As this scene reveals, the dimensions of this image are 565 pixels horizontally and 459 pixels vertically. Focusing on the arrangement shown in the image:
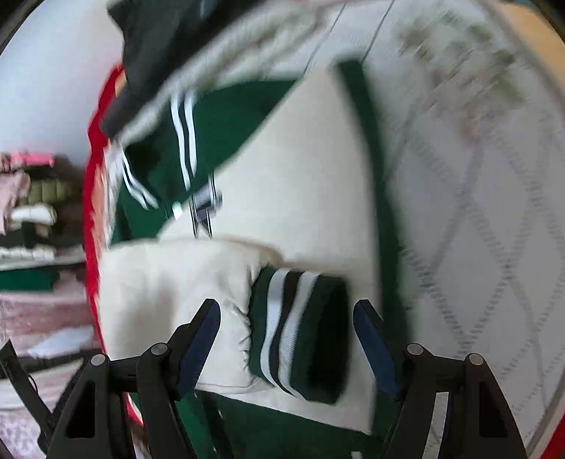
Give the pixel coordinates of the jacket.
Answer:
[288,169]

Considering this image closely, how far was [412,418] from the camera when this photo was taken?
0.04 metres

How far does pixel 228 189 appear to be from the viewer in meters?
0.20

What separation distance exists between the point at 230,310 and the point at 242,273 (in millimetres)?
28

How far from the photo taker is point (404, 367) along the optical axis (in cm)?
6.1

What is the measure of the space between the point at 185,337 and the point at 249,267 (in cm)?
8.4

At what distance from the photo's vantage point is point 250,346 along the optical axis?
144mm

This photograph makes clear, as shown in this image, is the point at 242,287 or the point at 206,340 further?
the point at 242,287

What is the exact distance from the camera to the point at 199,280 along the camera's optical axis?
0.18 meters

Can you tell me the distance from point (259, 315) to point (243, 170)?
0.12 meters

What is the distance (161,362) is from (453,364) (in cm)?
10.6

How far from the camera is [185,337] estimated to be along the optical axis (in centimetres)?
7.6

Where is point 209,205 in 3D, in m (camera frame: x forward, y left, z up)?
(0.206, 0.067, 0.023)

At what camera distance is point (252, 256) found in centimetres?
16.0

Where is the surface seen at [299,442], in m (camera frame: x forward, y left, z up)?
(0.128, -0.013, -0.173)

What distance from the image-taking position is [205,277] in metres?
0.17

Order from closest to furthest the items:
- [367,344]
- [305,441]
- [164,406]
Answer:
1. [164,406]
2. [367,344]
3. [305,441]

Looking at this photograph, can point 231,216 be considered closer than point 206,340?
No
